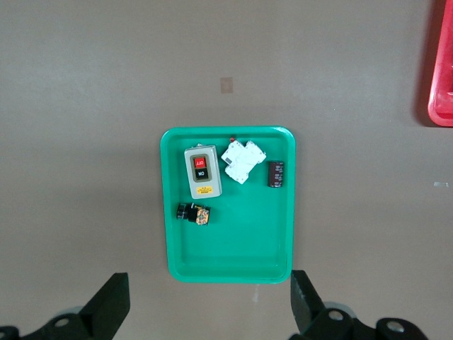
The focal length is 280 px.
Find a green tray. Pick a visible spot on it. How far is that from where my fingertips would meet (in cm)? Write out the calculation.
Where the fingertips would meet: at (211, 276), depth ≈ 16.4 cm
Green tray: at (233, 256), depth ≈ 60.5 cm
Ahead = object depth − fingertip depth = 60.5 − 16.4 = 44.1 cm
Right of the fingertips ≈ 2.2 cm
Down from the fingertips ≈ 12.1 cm
Total distance = √(ahead² + right² + down²) = √(44.1² + 2.2² + 12.1²) = 45.8 cm
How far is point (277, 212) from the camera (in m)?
0.580
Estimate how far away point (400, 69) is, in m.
0.510
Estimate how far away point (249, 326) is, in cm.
63.9
